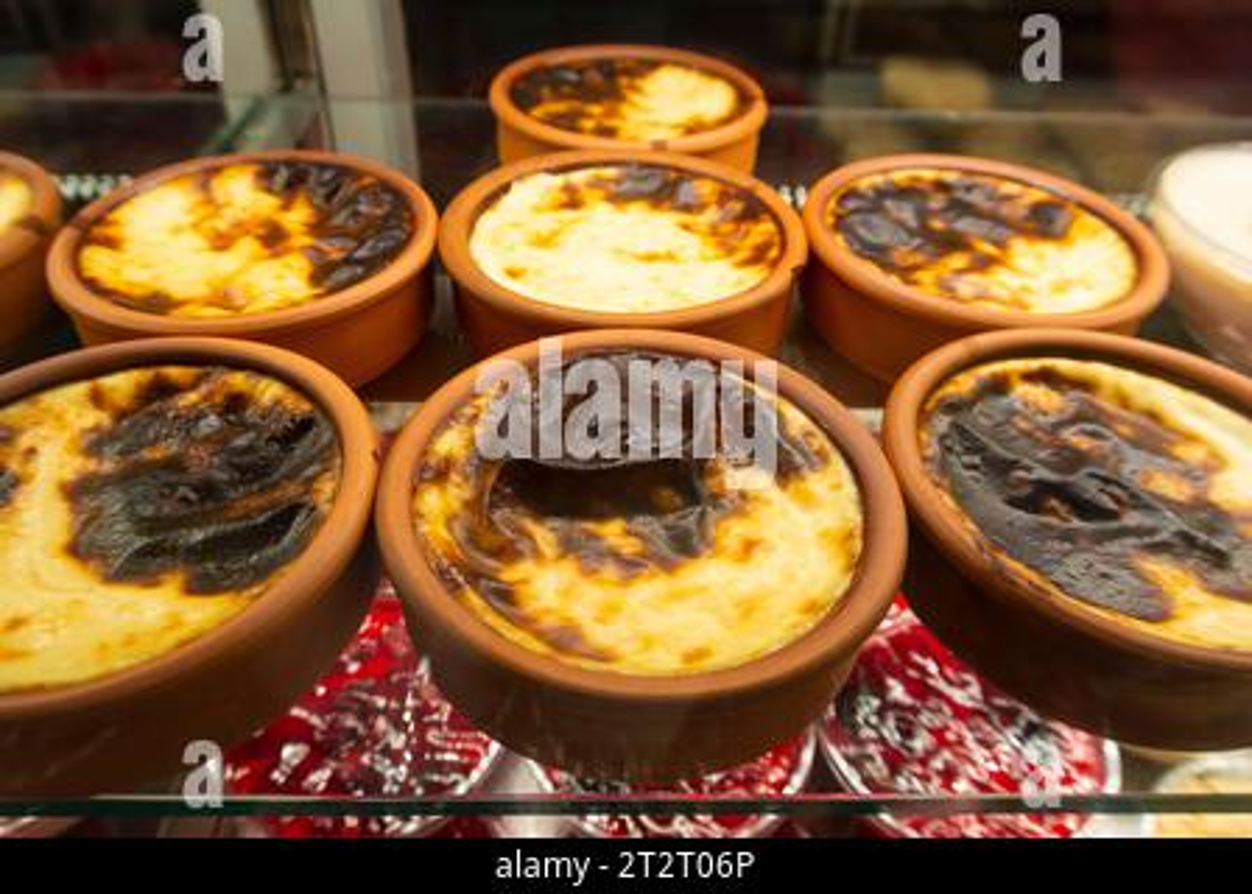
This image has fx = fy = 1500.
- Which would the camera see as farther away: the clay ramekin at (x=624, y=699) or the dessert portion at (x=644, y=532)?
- The dessert portion, it's more distant.
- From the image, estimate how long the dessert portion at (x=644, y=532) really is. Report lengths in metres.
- Roughly 0.111 m at its longest.
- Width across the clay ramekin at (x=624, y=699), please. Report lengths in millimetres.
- 109 mm
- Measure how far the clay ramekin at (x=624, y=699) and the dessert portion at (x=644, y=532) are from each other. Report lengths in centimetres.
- Just about 6.6 cm.
